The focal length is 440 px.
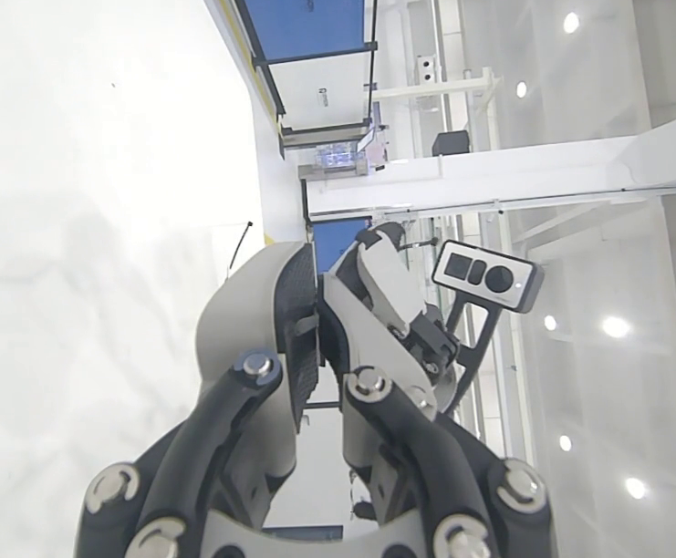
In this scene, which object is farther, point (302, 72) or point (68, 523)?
point (302, 72)

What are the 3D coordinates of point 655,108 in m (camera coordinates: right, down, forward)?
(1.840, -0.986, 2.521)

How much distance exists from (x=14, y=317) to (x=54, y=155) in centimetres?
9.0

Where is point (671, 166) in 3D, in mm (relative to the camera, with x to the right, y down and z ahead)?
(1665, -563, 2186)

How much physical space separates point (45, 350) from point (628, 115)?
3292mm

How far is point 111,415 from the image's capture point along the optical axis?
26.0 centimetres

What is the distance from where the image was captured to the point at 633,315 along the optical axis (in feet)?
9.57

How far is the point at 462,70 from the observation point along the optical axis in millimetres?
4373

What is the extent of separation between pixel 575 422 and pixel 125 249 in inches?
163.18

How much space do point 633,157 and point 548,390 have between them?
2286 mm

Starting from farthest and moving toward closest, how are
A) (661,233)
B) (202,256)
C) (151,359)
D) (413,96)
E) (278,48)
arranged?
(413,96), (661,233), (278,48), (202,256), (151,359)

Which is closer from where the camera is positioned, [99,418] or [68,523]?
[68,523]

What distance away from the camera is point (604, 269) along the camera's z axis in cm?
314.5

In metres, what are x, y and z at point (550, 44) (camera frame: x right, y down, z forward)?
(1.613, -1.780, 3.270)

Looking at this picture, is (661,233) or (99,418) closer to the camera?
(99,418)

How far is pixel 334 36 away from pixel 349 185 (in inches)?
40.04

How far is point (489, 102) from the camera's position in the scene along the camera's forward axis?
13.284 feet

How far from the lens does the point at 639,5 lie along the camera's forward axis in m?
2.49

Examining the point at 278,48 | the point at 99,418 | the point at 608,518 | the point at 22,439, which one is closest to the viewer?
the point at 22,439

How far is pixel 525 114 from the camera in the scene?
372.7cm

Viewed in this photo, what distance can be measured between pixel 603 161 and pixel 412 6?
2.52m

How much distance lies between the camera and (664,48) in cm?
242.2

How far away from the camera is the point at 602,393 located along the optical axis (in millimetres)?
3292
